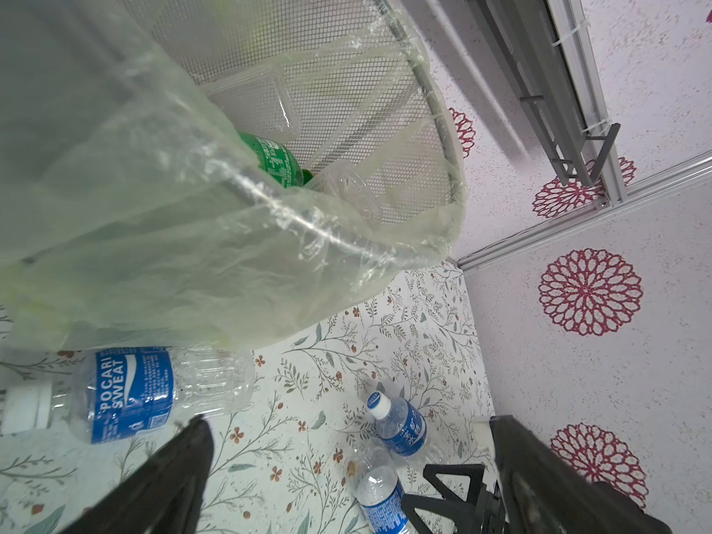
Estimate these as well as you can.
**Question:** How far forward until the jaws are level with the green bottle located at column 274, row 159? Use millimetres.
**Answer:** approximately 183 millimetres

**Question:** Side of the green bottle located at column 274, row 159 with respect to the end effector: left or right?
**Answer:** left

